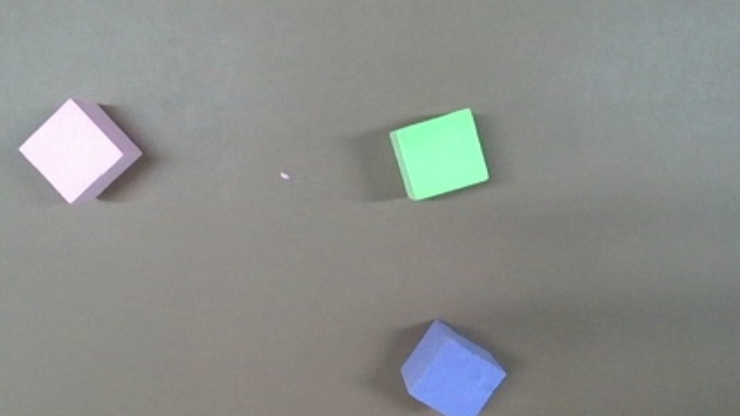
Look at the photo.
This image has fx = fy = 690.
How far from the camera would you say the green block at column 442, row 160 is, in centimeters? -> 54.8 cm
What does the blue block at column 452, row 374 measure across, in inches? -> 3.0 in
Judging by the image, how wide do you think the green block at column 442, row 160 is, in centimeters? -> 6.6 cm
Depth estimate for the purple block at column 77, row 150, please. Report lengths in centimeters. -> 54.5 cm
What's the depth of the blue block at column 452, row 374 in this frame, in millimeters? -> 579 mm
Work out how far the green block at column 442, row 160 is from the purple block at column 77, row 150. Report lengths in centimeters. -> 28.9 cm
